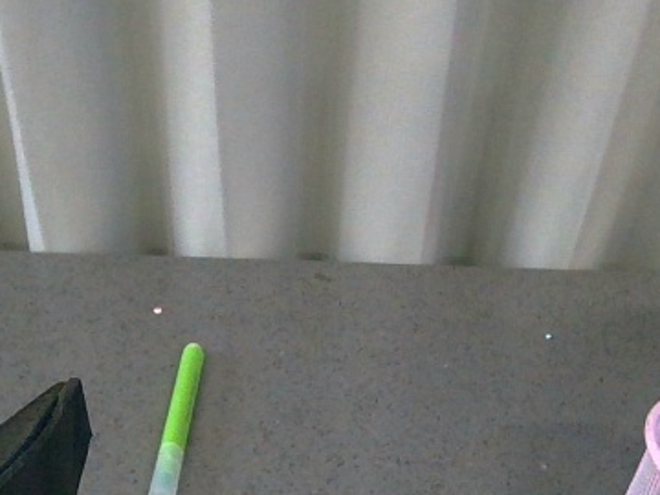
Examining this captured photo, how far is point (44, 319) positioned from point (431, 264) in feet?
1.09

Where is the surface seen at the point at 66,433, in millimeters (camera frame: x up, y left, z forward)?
(-24, 34, 92)

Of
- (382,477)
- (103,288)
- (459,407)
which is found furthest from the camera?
(103,288)

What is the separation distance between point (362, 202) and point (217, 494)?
0.974 ft

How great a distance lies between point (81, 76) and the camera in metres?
0.57

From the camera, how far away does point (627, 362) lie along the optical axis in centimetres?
56.3

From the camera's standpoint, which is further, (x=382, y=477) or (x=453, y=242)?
(x=453, y=242)

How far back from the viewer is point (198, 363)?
0.51m

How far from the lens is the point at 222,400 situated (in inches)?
19.47

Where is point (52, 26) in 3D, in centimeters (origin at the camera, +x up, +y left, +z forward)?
(16.5, 20.7, 53.9)

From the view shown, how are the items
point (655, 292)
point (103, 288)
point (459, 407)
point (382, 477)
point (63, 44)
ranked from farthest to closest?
point (655, 292)
point (103, 288)
point (63, 44)
point (459, 407)
point (382, 477)

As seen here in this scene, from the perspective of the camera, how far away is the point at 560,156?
2.024ft

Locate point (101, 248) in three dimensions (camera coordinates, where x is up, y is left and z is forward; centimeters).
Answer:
(-0.1, 20.9, 66.3)

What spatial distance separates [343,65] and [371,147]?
71 millimetres

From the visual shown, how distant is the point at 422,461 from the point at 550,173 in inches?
11.39

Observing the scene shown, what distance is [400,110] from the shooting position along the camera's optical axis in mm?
582

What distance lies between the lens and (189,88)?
570 mm

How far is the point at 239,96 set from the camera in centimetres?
56.5

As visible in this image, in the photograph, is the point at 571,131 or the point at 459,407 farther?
the point at 571,131

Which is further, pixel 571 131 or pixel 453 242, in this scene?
pixel 453 242

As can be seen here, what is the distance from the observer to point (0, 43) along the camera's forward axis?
52.8 cm

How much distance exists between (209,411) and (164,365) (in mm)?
58

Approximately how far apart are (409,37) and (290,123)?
11.7 centimetres
